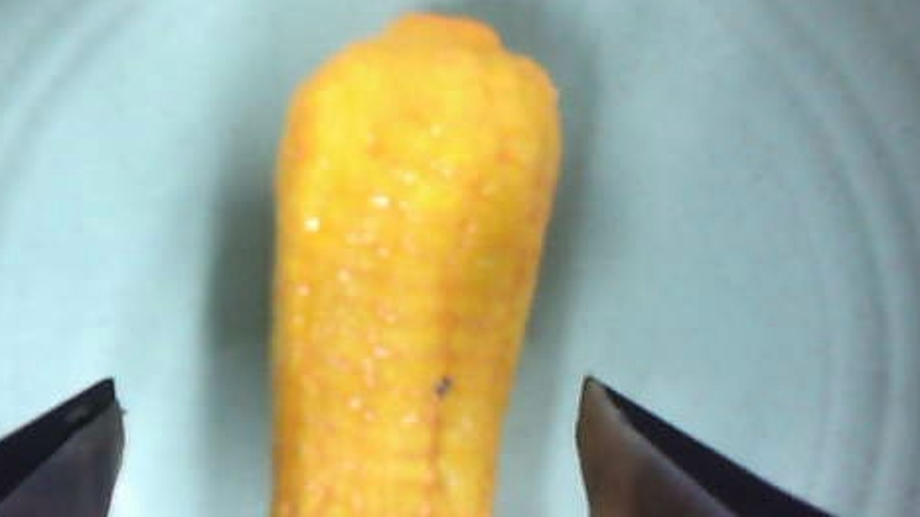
Does reaching the plate @ column 12, row 204 mean moving the hand left or right?
Answer: left
Operator question: how far should I jog the arm left/right and up/down to center on the yellow corn @ column 421, row 143, in millimetres?
Answer: 9 mm to the right, then 41 mm up
Let me know the depth of the plate @ column 12, row 204. [millimetres]
Answer: 155 mm
